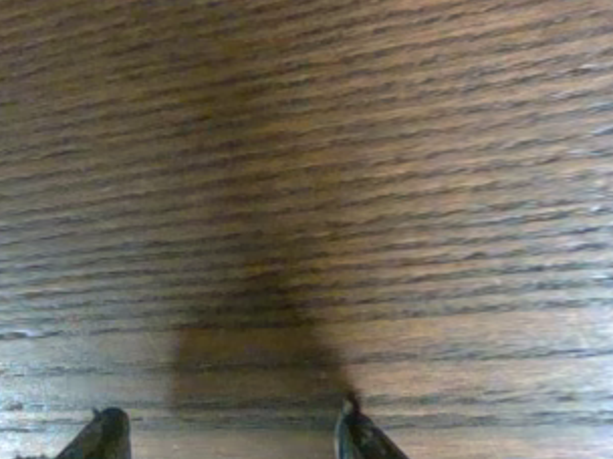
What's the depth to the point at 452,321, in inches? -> It's 3.6 inches away.
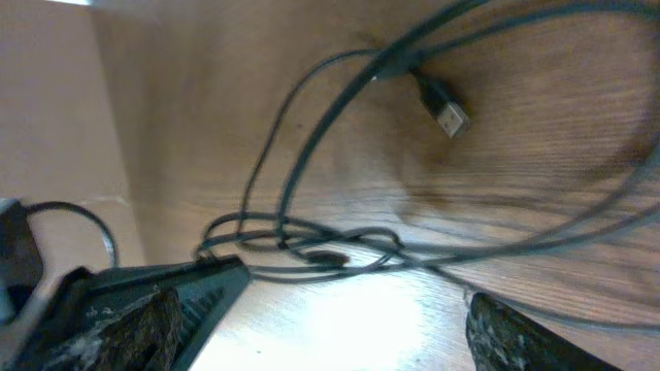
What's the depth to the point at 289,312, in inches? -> It's 13.6 inches away.
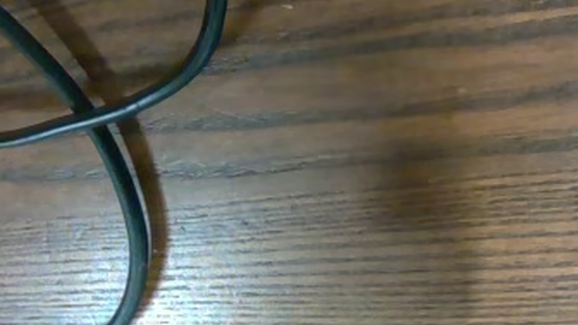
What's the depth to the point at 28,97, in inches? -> It's 5.3 inches away.
